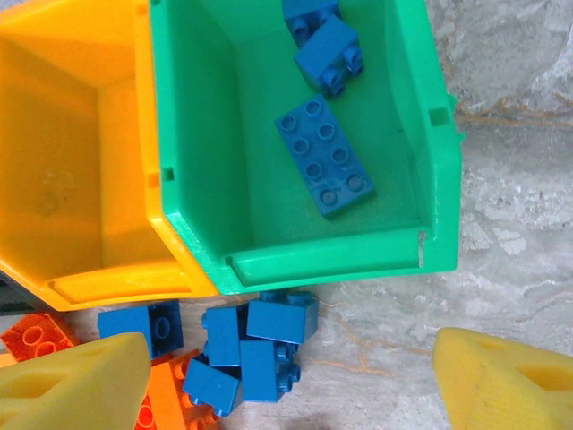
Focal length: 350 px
**Question:** farther from camera: the long blue brick near (324, 167) or the orange-red brick near (36, 336)? Reply in plain English.
**Answer:** The orange-red brick, by depth.

**Question:** farther from camera: the point at (10, 302) or the green bin near (206, 134)? Reply in plain English.
**Answer:** The point at (10, 302), by depth.

**Question:** farther from camera: the point at (81, 86) or the point at (172, 106)? Reply in plain English.
**Answer:** The point at (81, 86), by depth.

**Question:** farther from camera: the point at (464, 207) or the point at (234, 110)? Reply in plain English.
**Answer:** The point at (234, 110), by depth.

**Question:** The point at (19, 133) is how far from the camera (centimeters)? No need to be exact. Reply in plain English.
**Answer:** Close to 21 centimetres.

